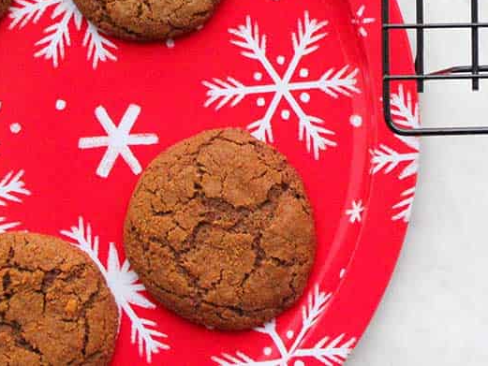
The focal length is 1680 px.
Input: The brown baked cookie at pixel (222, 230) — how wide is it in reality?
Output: I'd say 6.9 cm.
